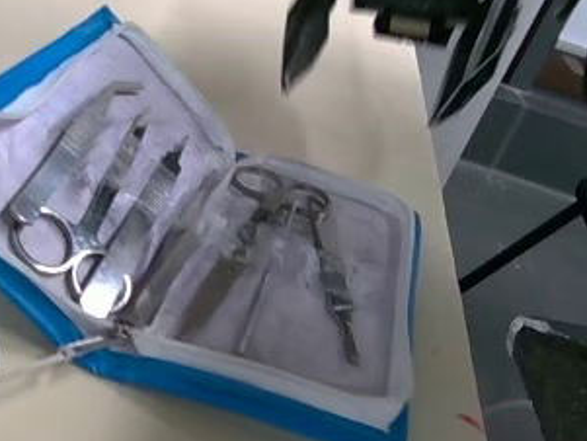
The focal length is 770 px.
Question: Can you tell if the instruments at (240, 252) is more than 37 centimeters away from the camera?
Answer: No.

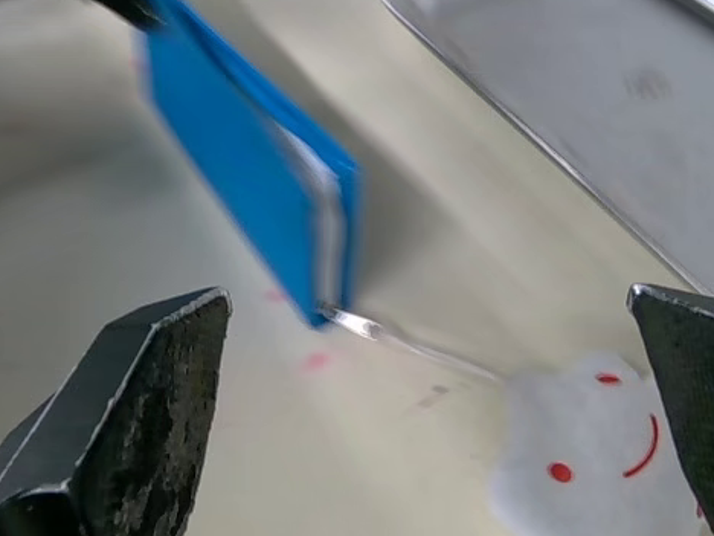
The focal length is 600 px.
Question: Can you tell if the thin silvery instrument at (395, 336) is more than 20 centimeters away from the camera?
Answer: Yes.

